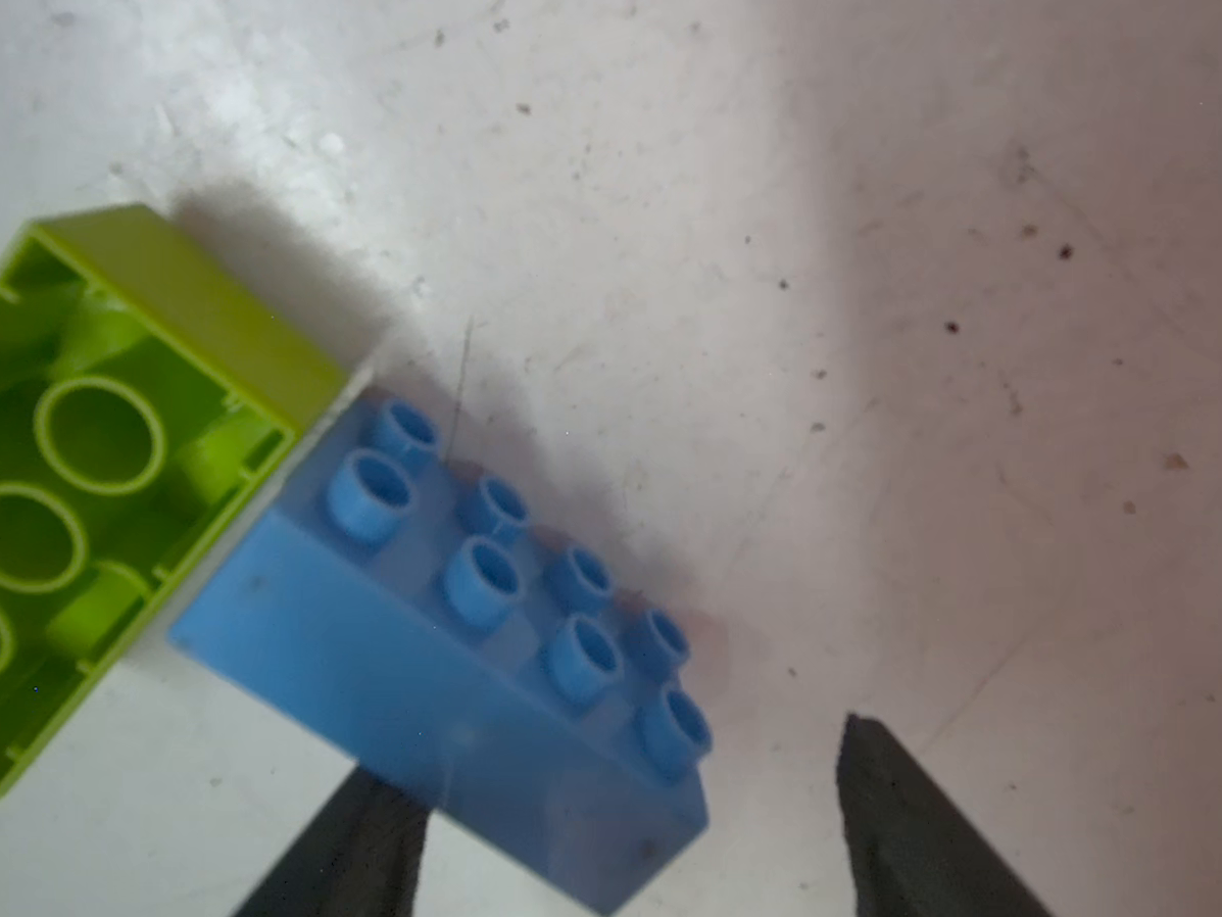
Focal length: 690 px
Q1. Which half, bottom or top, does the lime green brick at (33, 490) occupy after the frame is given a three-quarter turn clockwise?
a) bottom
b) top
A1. a

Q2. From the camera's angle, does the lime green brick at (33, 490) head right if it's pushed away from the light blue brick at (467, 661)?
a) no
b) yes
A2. a

